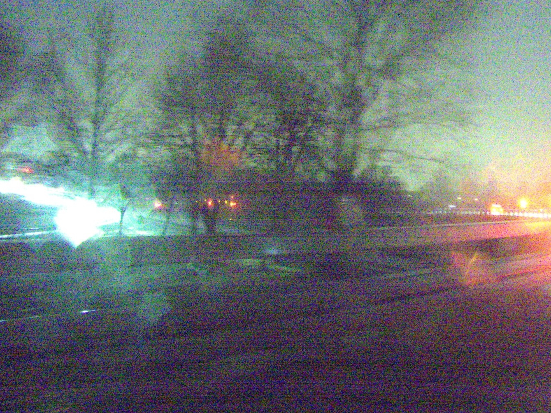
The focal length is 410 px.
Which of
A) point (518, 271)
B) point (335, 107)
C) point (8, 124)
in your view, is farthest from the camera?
point (8, 124)

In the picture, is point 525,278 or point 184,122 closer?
point 525,278

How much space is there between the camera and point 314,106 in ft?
37.0

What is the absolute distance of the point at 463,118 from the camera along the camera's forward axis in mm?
13964

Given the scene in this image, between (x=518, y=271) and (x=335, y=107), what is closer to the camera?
(x=518, y=271)

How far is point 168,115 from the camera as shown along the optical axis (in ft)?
67.4

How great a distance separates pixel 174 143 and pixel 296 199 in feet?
47.4

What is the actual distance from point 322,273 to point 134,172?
1295cm

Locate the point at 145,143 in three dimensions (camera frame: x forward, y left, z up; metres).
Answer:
(19.96, 6.47, 3.02)

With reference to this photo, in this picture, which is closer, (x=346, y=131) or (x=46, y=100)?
(x=346, y=131)

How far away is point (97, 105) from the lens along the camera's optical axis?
23975mm

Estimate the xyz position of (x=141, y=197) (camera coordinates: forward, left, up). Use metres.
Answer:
(20.11, 6.72, 0.43)

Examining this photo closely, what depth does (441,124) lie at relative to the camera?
15.0 meters

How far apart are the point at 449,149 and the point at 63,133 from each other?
13.7m

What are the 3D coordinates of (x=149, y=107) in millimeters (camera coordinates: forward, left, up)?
(18409, 5823, 4355)

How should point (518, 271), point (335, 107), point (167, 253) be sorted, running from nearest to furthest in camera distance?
1. point (518, 271)
2. point (335, 107)
3. point (167, 253)

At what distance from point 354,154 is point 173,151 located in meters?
11.3

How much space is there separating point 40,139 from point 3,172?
202 cm

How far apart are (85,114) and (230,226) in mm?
24118

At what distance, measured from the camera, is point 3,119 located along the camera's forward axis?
13.8 metres

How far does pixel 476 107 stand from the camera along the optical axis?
14.0 m

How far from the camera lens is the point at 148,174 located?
21835 mm

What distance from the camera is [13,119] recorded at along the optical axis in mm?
13279
